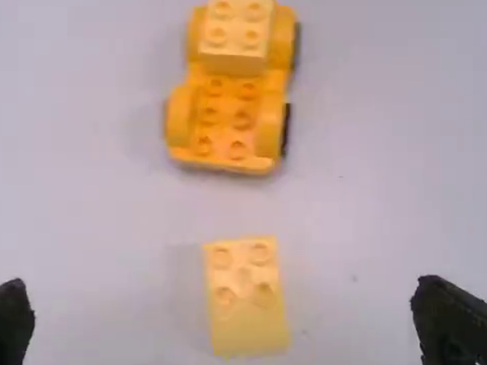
### In the robot's view, is the loose yellow block at pixel (249, 324) narrower than 70 millimeters?
1: No
2: Yes
2

### As seen in the frame, should the loose yellow block at pixel (249, 324) be carried up or down to reach the light-yellow studded block at pixel (235, 57)?
1: down
2: up
2

### Toward the light-yellow studded block at pixel (235, 57), how far does the paler four-stud block at pixel (236, 35) need to go in each camera direction: left/right, up/down, forward/back?
1 millimeter left; 11 millimeters down; 2 millimeters back

